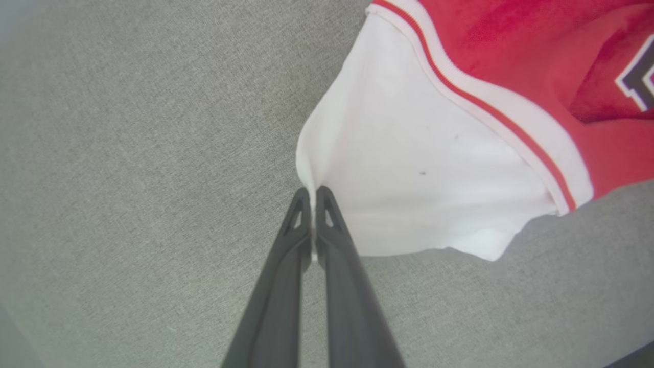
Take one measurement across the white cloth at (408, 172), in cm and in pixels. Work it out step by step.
Actual size ≈ 14.2 cm
Edge pixels: (328, 89), (493, 260)
Size in pixels = √((493 − 328)² + (260 − 89)²) = 238 px
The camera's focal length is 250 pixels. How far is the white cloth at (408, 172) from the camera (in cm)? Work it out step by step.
Distance = focal length × actual size / size in pixels = 250 × 14.2 / 238 = 14.9 cm
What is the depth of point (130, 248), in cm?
17.8
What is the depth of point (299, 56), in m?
0.151
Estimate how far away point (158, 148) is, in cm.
16.7
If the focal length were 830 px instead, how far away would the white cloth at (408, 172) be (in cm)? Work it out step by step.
Distance = focal length × actual size / size in pixels = 830 × 14.2 / 238 = 49.5 cm
